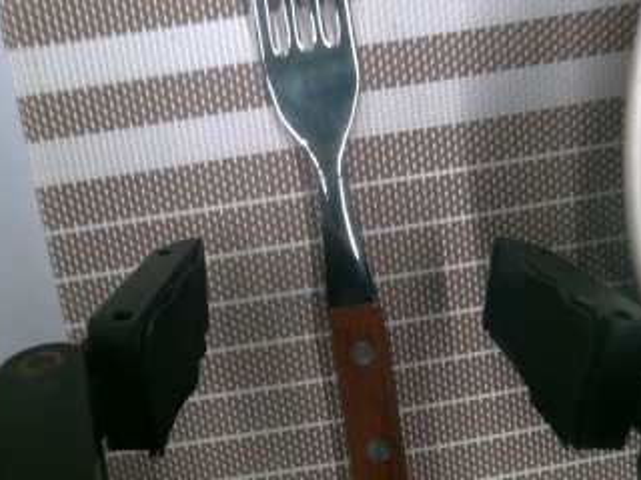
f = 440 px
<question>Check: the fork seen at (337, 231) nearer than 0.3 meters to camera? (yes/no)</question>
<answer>Yes</answer>
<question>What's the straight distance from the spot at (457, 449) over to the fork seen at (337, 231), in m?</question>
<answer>0.074 meters</answer>
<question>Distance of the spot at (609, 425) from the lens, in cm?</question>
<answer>7.0 centimeters</answer>
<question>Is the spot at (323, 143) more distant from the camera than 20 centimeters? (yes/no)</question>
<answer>No</answer>
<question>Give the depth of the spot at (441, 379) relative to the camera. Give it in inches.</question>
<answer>4.9 inches</answer>
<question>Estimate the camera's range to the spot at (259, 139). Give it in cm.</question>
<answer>11.1 centimeters</answer>
